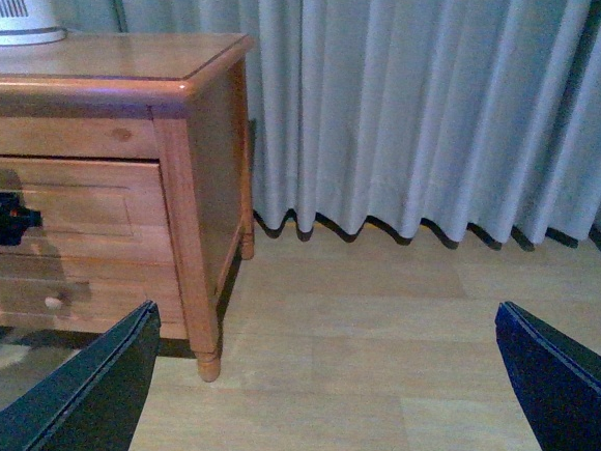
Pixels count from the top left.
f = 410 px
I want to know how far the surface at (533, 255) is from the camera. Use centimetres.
105.3 cm from the camera.

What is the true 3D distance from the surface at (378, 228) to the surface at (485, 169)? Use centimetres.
My estimate is 31.1 cm.

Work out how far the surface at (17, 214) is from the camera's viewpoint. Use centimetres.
Roughly 41.7 cm from the viewpoint.

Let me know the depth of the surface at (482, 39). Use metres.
0.825 m.

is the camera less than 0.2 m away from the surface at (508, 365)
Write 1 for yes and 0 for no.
1

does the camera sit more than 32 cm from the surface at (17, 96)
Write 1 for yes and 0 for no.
1

